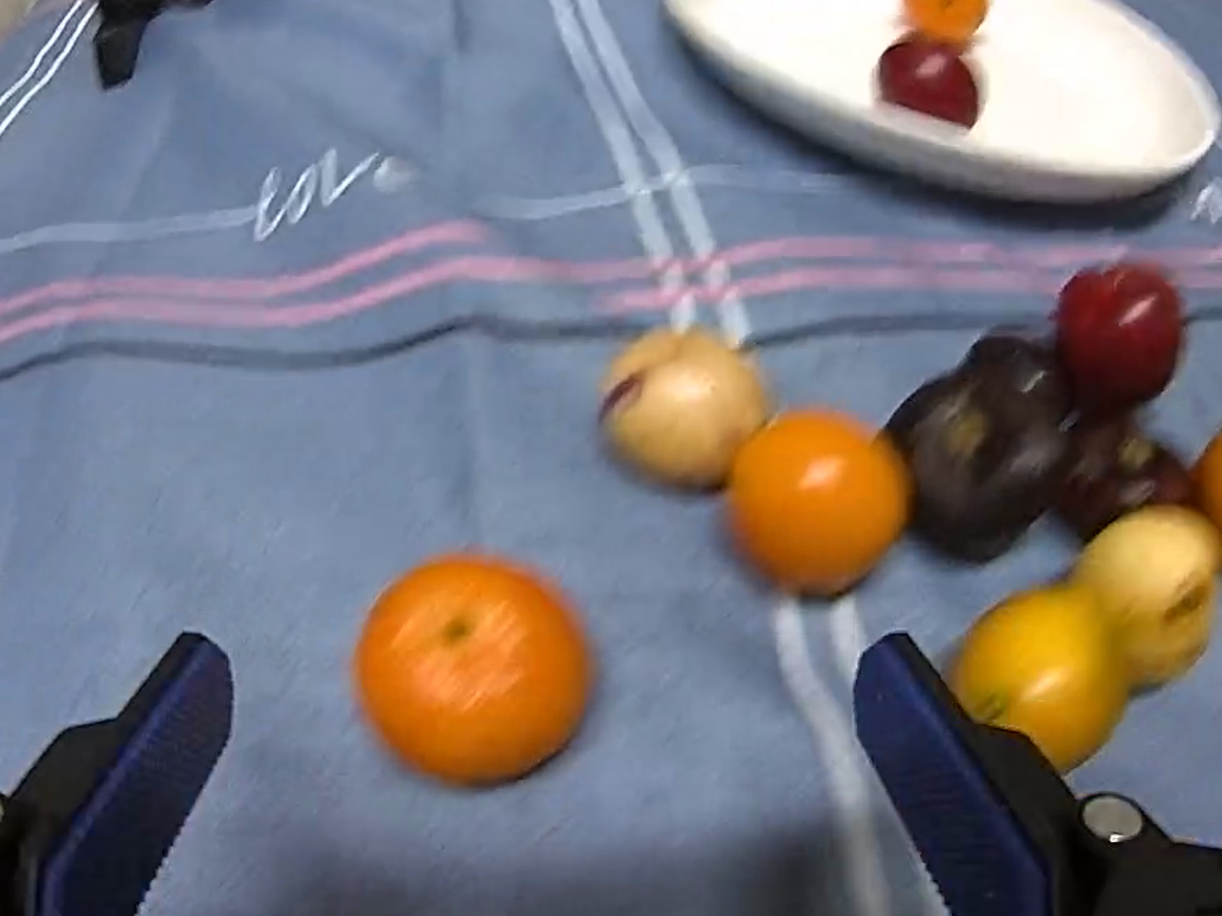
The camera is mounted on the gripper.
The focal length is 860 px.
Q1. If the robot turned its wrist camera as little as possible so that the dark red apple at (1115, 316) just slipped out of view, would it turn left or right?
A1. left

Q2. Compared with the spot now at the image centre, does the dark red apple at (1115, 316) slip out of the picture later or earlier when the camera turns right?
A2. later

Q3. For someone standing behind the camera and looking the same way, is the white plate at (1093, 109) to their right or left?
A3. right

Q4. Sweeping sideways from the photo's centre, which direction gets you to the white plate at (1093, 109) before you hit the edge, right or left?
A4. right

